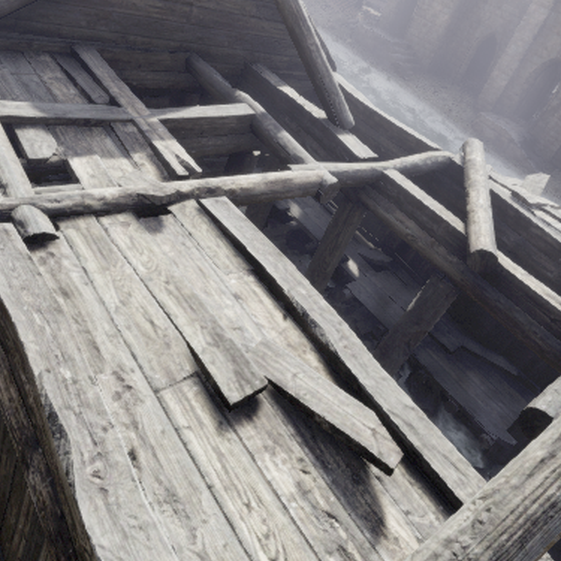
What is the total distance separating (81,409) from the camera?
3603mm

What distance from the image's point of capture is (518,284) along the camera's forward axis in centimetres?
723

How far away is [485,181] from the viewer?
8744 mm

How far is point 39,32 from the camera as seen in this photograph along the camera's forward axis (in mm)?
7867

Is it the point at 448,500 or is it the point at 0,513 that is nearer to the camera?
the point at 448,500

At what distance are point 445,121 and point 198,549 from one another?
1179 inches

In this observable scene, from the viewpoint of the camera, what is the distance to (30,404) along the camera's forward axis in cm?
377

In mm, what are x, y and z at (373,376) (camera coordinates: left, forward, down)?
(-897, 4676, 893)

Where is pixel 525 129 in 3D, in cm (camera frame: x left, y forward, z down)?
(-1508, 2817, -935)

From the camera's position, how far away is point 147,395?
3919 mm

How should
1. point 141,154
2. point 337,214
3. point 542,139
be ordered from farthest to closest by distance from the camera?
point 542,139 → point 337,214 → point 141,154

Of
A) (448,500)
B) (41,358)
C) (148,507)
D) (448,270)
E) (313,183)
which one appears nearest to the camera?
(148,507)

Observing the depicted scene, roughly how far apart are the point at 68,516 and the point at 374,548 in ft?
7.01

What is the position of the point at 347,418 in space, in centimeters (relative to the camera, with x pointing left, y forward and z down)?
(-57, 411, 113)

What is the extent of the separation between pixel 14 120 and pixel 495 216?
872cm

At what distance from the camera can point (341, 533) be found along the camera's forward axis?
3.64 meters

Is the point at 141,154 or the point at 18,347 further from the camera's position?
the point at 141,154

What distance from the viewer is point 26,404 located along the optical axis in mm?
3845

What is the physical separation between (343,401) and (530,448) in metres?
1.53

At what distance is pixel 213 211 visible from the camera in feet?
19.1

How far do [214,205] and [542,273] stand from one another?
690 centimetres

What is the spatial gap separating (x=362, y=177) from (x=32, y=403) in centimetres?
626

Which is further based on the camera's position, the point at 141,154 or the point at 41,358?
the point at 141,154
